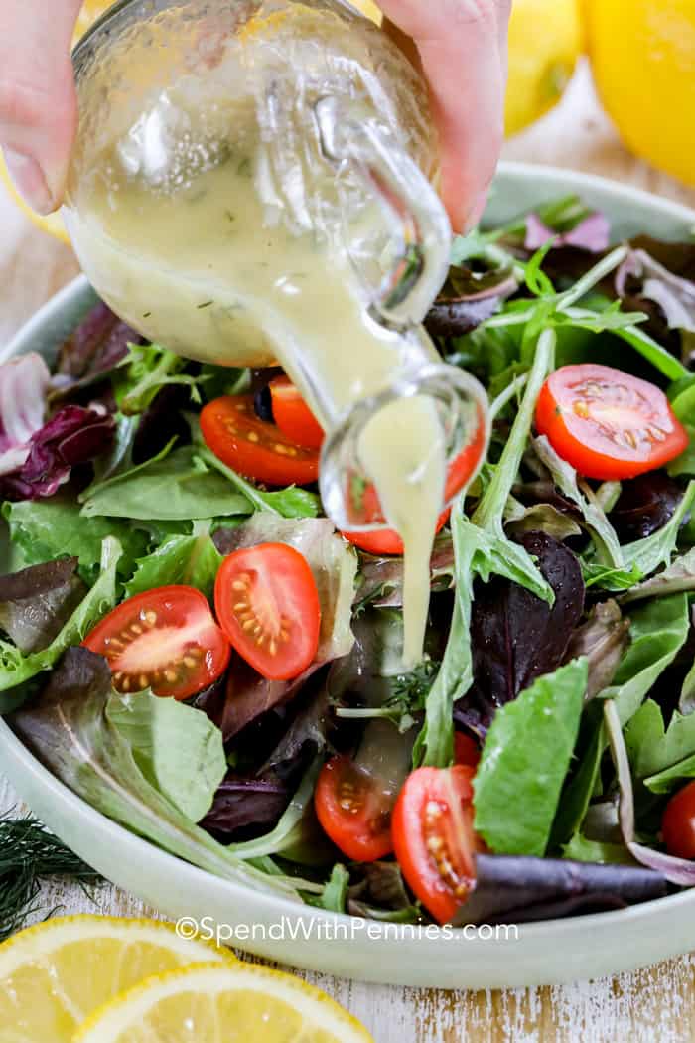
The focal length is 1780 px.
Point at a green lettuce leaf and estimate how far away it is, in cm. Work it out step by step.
Location: (119, 765)
Edge pixels: (46, 689), (296, 896)
Size in the image = sqrt((296 - 46)^2 + (896 - 689)^2) = 325 px
Actual size ≈ 6.5 cm
Distance = focal length * actual size / size in the image = 1780 * 6.5 / 325 = 35.6 cm
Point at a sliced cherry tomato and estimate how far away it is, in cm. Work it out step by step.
Location: (436, 837)
Edge pixels: (434, 769), (440, 921)
Size in the image = sqrt((440 - 434)^2 + (921 - 769)^2) = 152 px
Actual size ≈ 2.8 cm
Distance = focal length * actual size / size in the image = 1780 * 2.8 / 152 = 32.8 cm
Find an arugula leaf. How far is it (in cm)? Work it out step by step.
Location: (482, 562)
Edge pixels: (432, 766), (547, 331)
Size in the image = sqrt((547 - 432)^2 + (766 - 331)^2) = 450 px
Actual size ≈ 9.1 cm
Distance = focal length * actual size / size in the image = 1780 * 9.1 / 450 = 36.0 cm
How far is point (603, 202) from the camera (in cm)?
47.6
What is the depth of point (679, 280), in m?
0.452
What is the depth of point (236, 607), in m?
0.362
